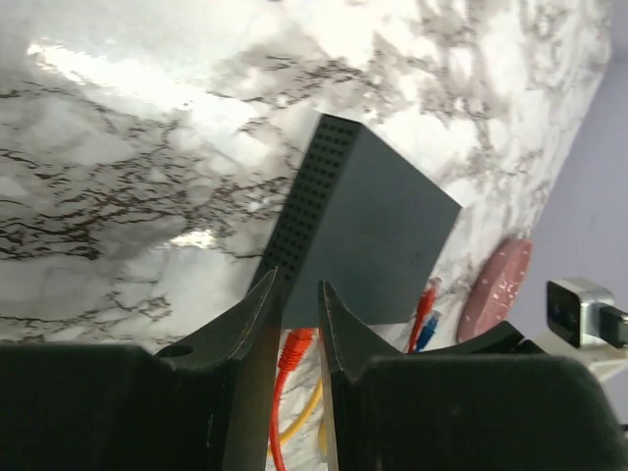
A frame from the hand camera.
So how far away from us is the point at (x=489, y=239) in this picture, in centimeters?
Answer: 47.5 centimeters
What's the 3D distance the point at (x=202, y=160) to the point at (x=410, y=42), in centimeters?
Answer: 13.8 centimeters
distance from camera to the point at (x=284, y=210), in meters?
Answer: 0.183 meters
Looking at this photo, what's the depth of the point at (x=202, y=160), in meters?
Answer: 0.144 meters
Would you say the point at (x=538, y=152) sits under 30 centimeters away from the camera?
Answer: no
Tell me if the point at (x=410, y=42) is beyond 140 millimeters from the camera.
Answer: yes
